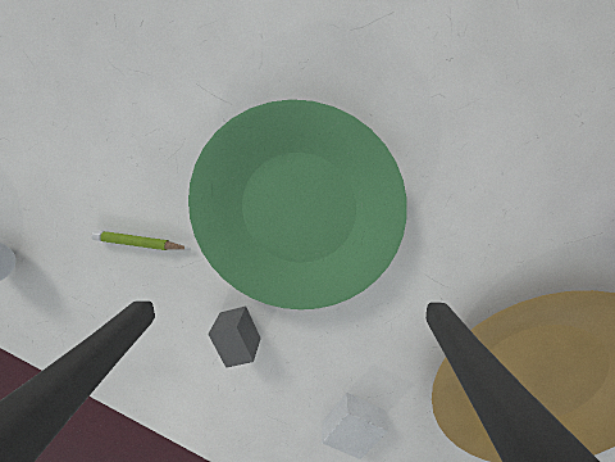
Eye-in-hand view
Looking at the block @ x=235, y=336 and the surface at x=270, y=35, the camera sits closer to the surface at x=270, y=35.
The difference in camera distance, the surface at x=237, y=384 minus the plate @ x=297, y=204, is 8.2 centimetres.
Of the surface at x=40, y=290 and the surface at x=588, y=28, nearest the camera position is the surface at x=588, y=28.
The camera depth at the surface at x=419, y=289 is 27.0 centimetres.
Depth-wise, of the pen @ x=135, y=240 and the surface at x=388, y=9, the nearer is the surface at x=388, y=9.
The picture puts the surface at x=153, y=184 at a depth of 25.3 centimetres.
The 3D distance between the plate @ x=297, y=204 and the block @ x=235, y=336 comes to 12.8 centimetres.
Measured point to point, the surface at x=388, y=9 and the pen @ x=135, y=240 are 26.3 centimetres apart.
